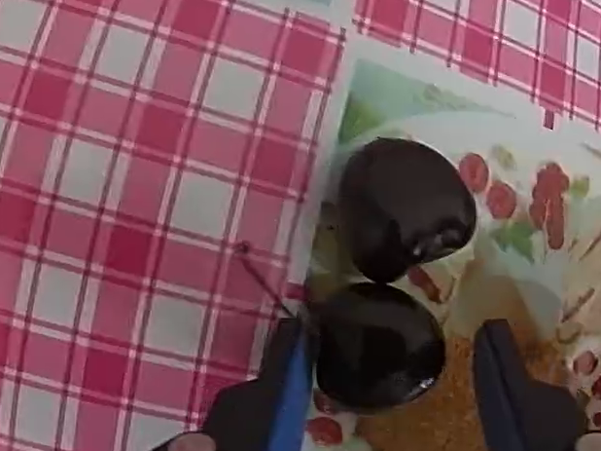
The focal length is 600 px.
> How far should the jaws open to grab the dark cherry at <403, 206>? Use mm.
27
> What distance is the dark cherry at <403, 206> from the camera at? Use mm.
119
